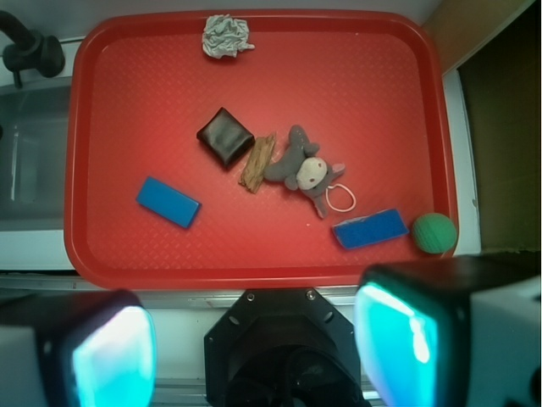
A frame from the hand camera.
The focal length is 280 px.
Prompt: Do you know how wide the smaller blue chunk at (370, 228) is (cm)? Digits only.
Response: 2.8

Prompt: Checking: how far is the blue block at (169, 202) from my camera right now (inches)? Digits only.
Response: 11.0

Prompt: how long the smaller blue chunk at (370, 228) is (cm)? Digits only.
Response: 6.8

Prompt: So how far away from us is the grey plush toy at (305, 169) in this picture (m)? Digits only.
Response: 0.271

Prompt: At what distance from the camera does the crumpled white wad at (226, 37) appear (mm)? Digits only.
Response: 289

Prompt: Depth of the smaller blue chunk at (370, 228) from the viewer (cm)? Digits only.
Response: 27.4

